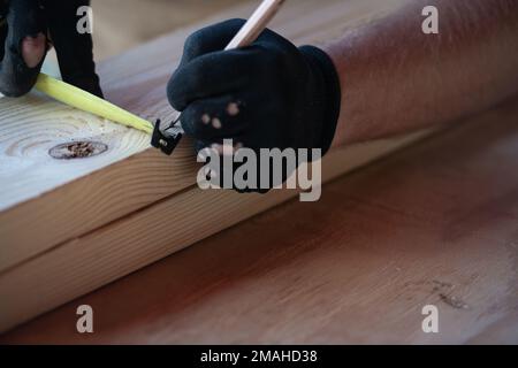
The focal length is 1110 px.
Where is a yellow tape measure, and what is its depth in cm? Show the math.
Pixel: (90, 102)
Edge pixels: (37, 81), (152, 130)
Span in the image = √((152 − 37)² + (130 − 81)²) = 125 px
Physical span ≈ 10.0 cm
Depth = focal length × physical span ÷ span in the image = 1110 × 10.0 ÷ 125 = 88.8 cm
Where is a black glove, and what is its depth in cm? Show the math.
Pixel: (256, 91)
Edge pixels: (173, 75), (339, 109)
Span in the image = √((339 − 173)² + (109 − 75)²) = 169 px
Physical span ≈ 12.2 cm
Depth = focal length × physical span ÷ span in the image = 1110 × 12.2 ÷ 169 = 80.1 cm
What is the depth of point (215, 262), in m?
0.870
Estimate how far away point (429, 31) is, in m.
0.960
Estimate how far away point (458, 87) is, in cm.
98.7
